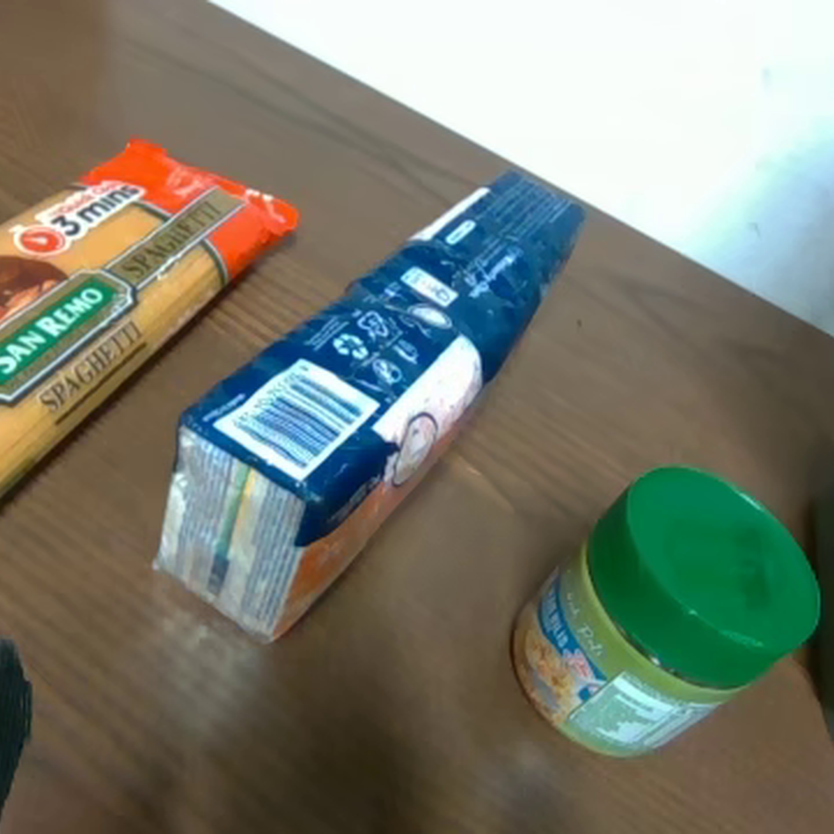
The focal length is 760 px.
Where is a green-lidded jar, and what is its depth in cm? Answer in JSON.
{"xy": [675, 610], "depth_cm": 21.1}
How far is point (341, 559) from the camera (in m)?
0.253
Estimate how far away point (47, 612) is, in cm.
23.4
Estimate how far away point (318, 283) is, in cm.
40.2
